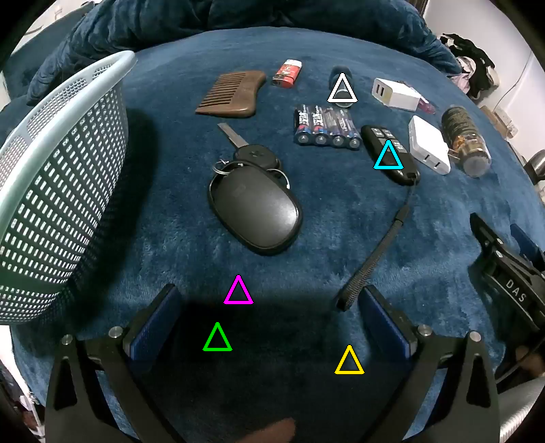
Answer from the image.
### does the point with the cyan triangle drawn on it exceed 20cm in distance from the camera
No.

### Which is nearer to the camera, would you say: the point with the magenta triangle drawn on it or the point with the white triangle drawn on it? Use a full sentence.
Out of the point with the magenta triangle drawn on it and the point with the white triangle drawn on it, closest to the camera is the point with the magenta triangle drawn on it.

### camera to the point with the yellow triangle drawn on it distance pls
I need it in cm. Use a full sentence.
From the viewpoint of this photo, the point with the yellow triangle drawn on it is 9.0cm away.

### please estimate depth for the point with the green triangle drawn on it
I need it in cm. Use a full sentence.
From where the picture was taken, the point with the green triangle drawn on it is about 9.3cm away.

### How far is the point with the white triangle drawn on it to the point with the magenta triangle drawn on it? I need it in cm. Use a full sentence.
The 3D distance between the point with the white triangle drawn on it and the point with the magenta triangle drawn on it comes to 19.9cm.

